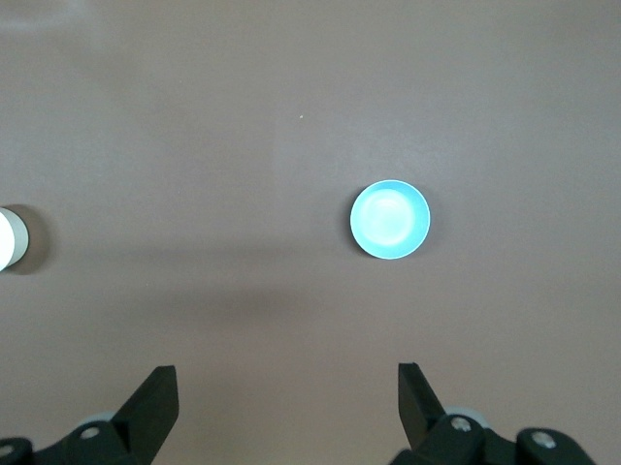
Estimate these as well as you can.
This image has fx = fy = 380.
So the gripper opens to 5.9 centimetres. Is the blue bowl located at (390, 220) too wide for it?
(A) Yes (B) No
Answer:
A
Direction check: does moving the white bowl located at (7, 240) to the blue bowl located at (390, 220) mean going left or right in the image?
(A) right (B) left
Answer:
A
